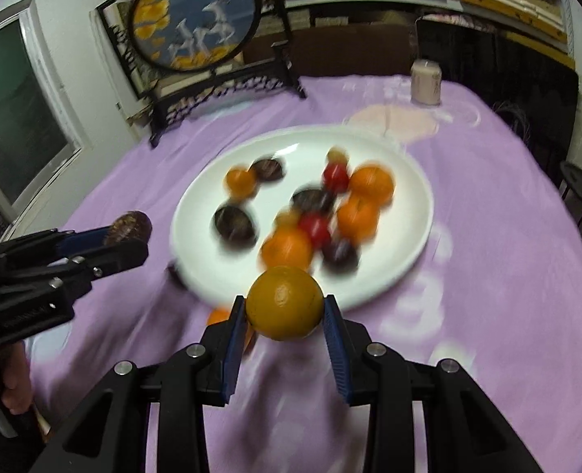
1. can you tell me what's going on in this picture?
a black gripper is holding a small round golden-brown fruit in front of a white plate of mixed fruit on a purple tablecloth.
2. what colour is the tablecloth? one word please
purple
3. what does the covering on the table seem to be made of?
fabric or thin plastic
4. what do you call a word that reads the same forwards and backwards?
a palindrome
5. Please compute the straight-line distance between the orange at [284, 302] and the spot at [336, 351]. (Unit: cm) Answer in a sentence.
I get 3.2 cm.
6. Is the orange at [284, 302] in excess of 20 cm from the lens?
No.
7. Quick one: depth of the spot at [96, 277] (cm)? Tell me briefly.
Depth: 11.1 cm.
